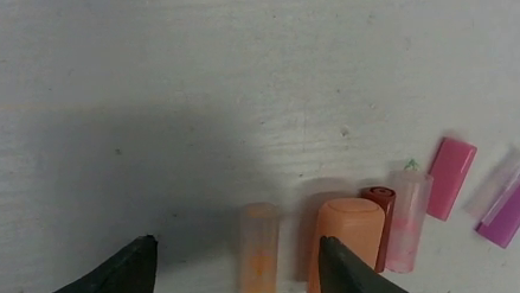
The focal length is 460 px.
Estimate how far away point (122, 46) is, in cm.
12.9
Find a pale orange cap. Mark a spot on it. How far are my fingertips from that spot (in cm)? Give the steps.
Where the fingertips would meet: pixel (243, 241), depth ≈ 14.8 cm
Pale orange cap: pixel (258, 259), depth ≈ 16.1 cm
Forward = object depth - fingertip depth = 16.1 - 14.8 = 1.3 cm
Right of the fingertips ≈ 0.5 cm
Down from the fingertips ≈ 0.8 cm
Straight-line distance = √(forward² + right² + down²) = √(1.3² + 0.5² + 0.8²) = 1.6 cm
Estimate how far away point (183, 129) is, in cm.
14.2
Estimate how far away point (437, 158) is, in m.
0.175
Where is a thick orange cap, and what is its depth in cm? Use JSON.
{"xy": [353, 221], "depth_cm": 15.5}
